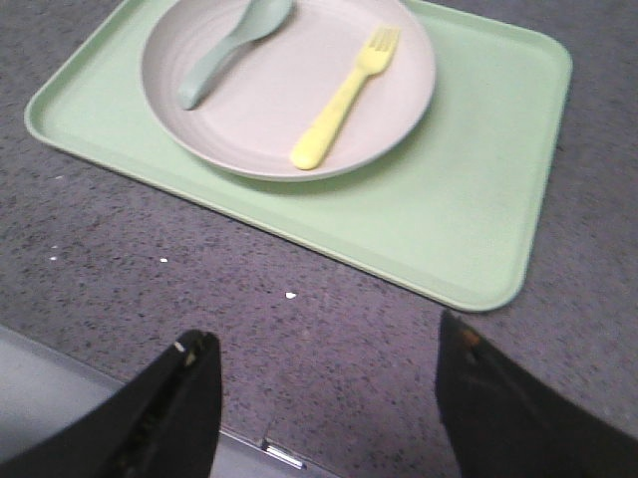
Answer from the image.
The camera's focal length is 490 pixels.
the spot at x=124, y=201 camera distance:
34.9 cm
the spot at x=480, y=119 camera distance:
38.2 cm
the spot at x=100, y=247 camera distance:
33.3 cm
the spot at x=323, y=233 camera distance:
33.5 cm
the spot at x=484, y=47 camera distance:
41.9 cm
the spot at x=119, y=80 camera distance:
39.9 cm
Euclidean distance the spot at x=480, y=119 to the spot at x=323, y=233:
15.8 cm
